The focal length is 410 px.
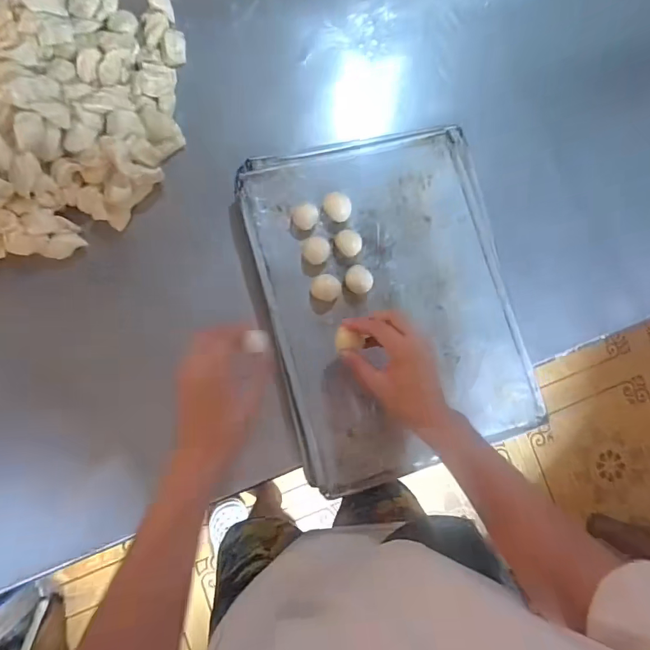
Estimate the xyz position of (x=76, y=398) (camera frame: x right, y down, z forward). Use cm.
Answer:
(-43.0, 12.7, 71.6)

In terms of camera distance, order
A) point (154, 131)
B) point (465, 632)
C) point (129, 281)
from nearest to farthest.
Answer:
1. point (465, 632)
2. point (154, 131)
3. point (129, 281)

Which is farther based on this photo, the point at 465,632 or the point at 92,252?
the point at 92,252

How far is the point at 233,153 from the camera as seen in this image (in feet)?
2.226

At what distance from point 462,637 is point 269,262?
1.455 ft

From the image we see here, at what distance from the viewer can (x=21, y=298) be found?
2.032 ft

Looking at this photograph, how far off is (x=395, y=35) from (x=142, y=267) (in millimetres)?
552

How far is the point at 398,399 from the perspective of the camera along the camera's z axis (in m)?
0.450

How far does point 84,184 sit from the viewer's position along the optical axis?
1.794 feet

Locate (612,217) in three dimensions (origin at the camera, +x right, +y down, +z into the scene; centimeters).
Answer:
(44.9, -16.8, 64.7)

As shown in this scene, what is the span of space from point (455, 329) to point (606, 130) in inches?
15.32

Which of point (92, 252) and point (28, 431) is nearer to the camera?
point (92, 252)

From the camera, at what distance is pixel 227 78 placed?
0.649 meters

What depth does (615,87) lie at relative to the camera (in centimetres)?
61.8

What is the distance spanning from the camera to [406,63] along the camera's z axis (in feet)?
2.187

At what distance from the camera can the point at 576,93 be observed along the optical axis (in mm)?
629

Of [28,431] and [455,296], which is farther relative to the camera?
[28,431]

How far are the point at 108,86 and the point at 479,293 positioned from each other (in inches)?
22.97

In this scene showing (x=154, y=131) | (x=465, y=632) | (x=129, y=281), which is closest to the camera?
(x=465, y=632)

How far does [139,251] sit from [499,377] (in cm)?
57.9

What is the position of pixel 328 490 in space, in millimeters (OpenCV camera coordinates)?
(4, 214, 537)

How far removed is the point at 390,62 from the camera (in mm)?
667

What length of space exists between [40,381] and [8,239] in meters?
0.267
